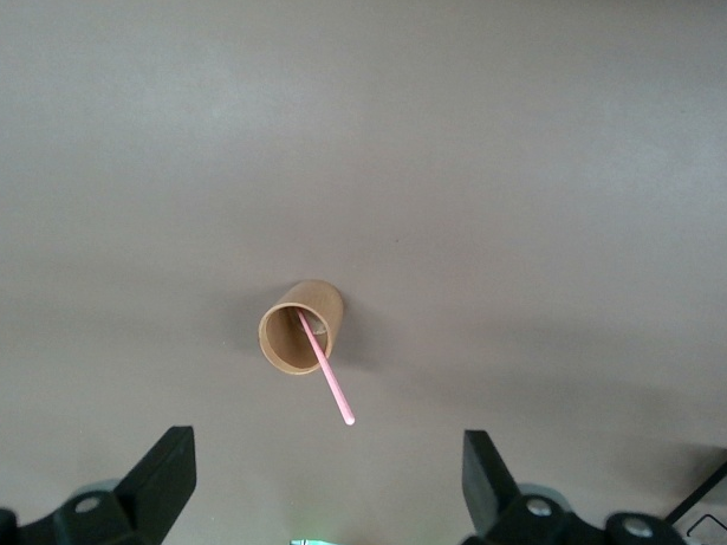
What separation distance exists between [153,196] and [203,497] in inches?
17.60

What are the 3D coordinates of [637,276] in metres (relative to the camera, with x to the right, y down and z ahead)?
(0.354, 0.005, 0.586)

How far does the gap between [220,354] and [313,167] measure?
0.288 m

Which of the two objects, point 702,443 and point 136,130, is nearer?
point 136,130

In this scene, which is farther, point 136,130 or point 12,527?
point 136,130

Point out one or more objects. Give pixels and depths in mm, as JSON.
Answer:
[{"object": "chopstick", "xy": [328, 372], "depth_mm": 468}, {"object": "wooden cup", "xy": [297, 329], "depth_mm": 583}]

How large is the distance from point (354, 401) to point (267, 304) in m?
0.181

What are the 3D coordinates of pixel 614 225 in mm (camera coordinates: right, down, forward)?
(317, -60, 576)

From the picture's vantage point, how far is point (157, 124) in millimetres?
581

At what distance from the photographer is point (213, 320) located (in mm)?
628

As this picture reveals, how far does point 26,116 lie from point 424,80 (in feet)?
1.685

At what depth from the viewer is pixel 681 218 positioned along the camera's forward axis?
1.869 feet

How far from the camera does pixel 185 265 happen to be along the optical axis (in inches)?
24.21

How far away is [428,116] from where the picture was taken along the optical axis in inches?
22.15

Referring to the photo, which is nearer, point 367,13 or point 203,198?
point 367,13

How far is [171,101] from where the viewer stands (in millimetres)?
575

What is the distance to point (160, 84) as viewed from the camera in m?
0.572

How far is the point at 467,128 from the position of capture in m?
0.563
